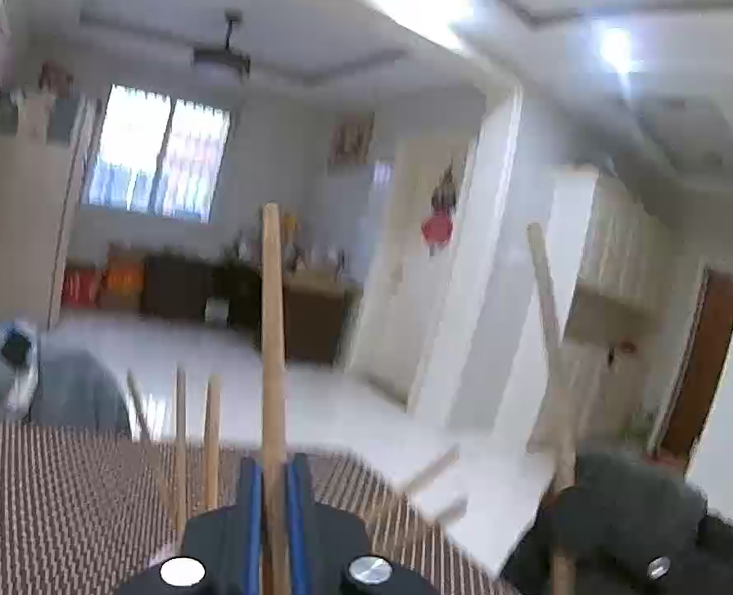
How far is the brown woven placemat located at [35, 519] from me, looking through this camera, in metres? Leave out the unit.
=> 0.36
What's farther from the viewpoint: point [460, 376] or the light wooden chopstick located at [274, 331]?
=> point [460, 376]
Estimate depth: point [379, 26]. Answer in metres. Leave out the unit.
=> 2.72
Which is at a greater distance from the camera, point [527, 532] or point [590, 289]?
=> point [590, 289]
